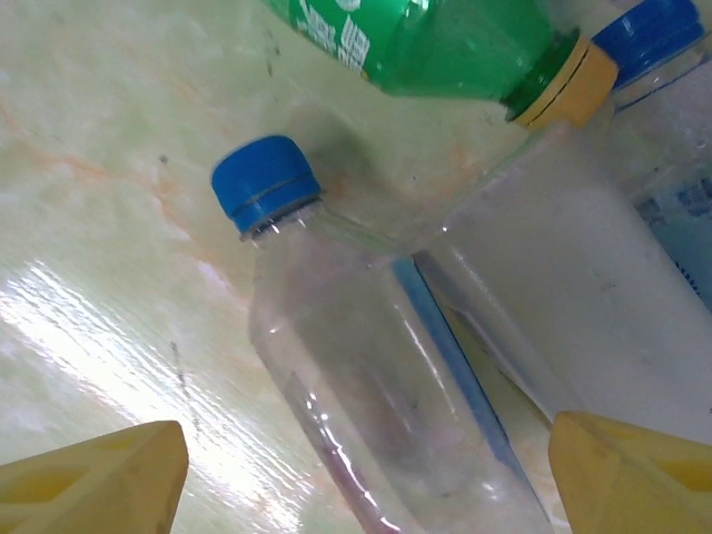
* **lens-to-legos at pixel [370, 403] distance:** Not found.
* **distance the spot at [372, 480] to the spot at [375, 33]:** 5 inches.
* **front-most of the spot at [505, 412], the spot at [612, 473]:** The spot at [612, 473].
* **blue cap position in the image:** [264, 183]
